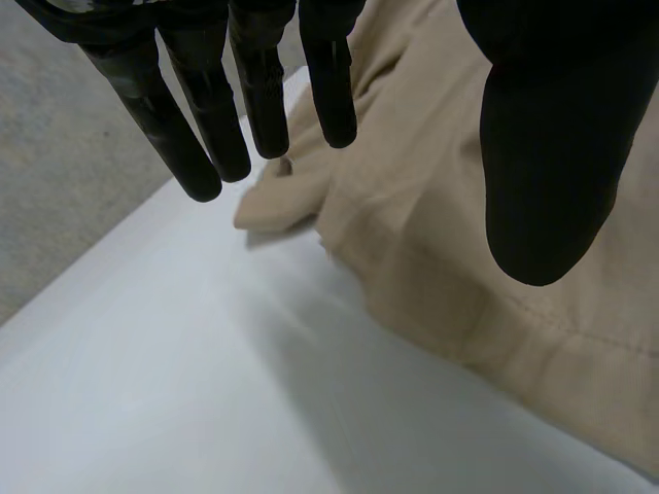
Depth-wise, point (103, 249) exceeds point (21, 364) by 12.9 centimetres.
